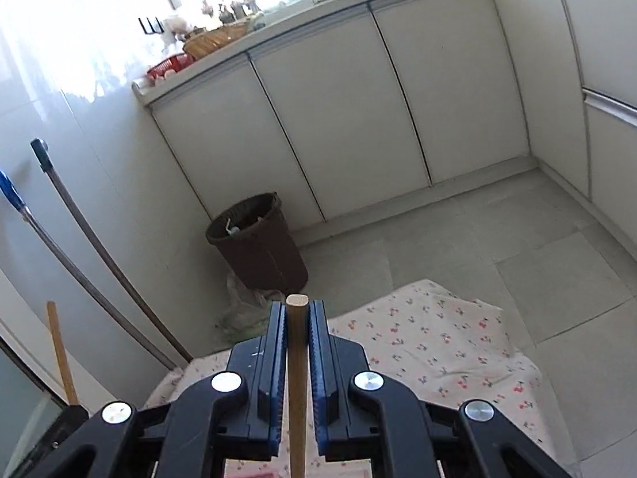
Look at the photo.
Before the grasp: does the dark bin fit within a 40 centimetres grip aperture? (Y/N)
Y

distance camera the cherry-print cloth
roughly 43.7 centimetres

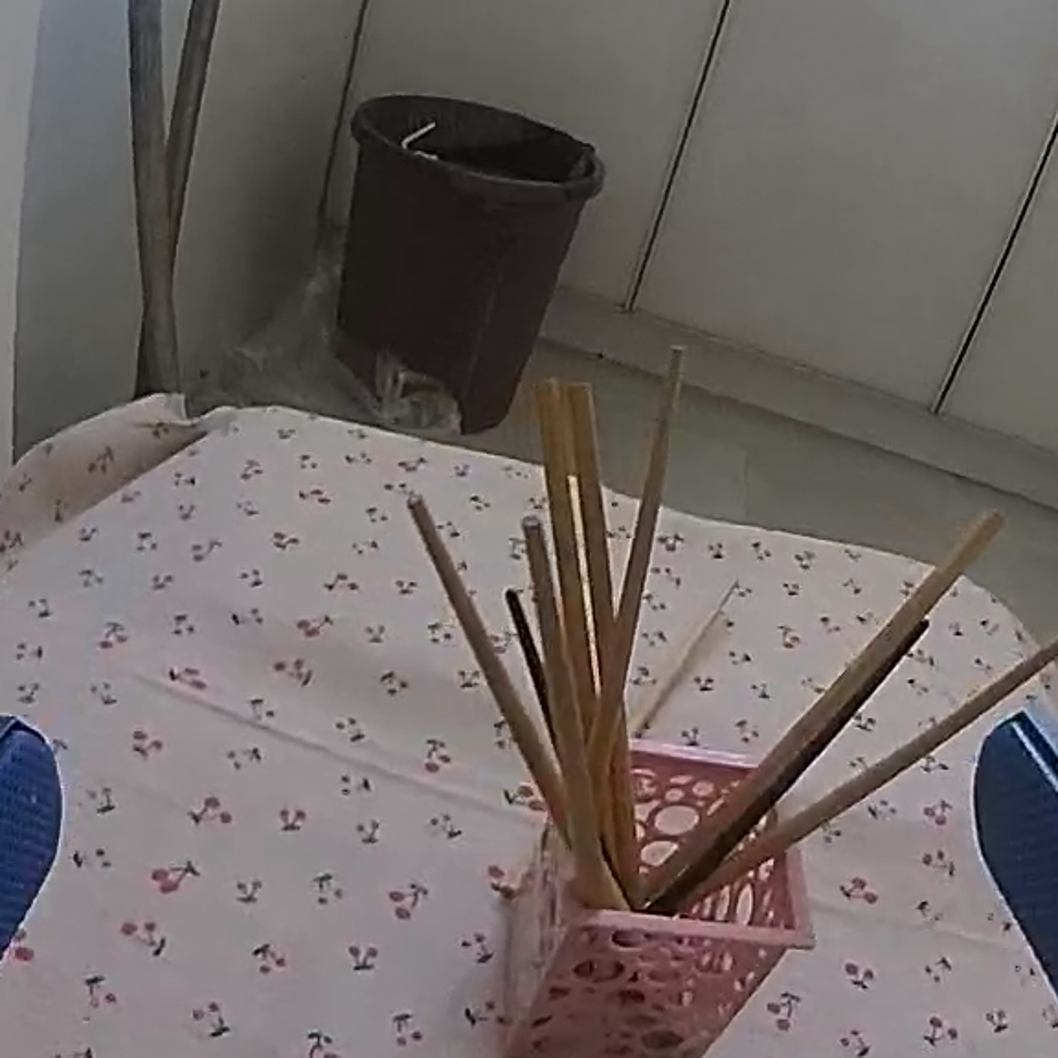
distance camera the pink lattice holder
roughly 32.0 centimetres

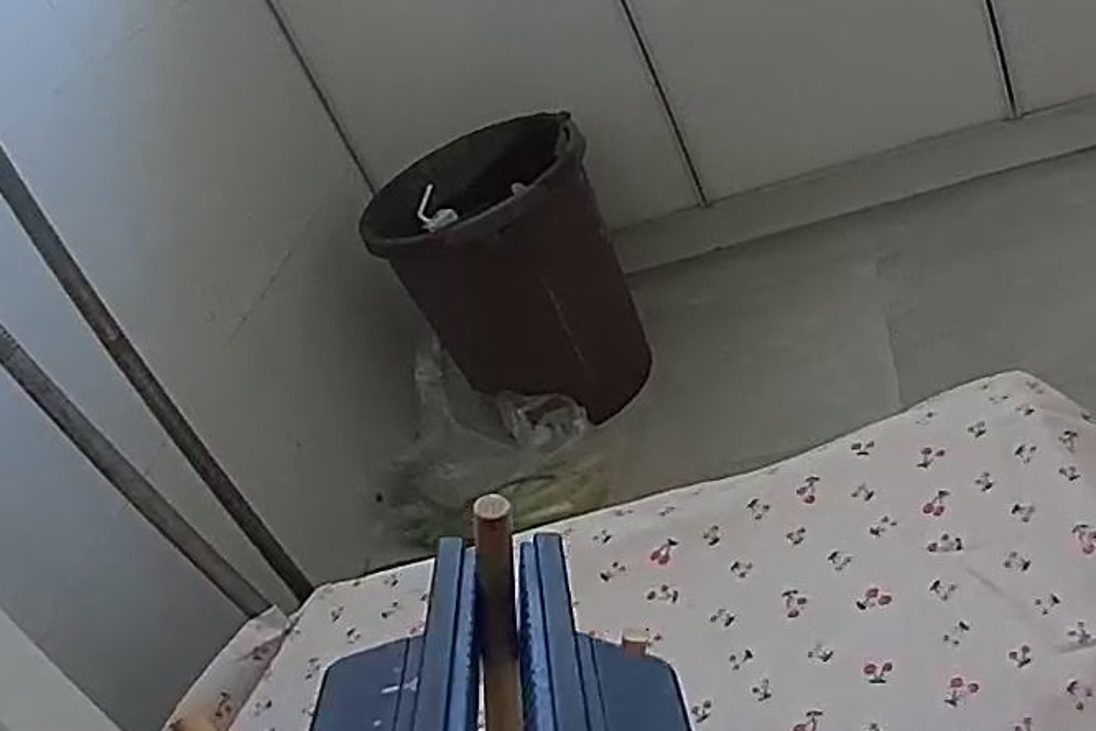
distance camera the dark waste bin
roughly 102.3 centimetres

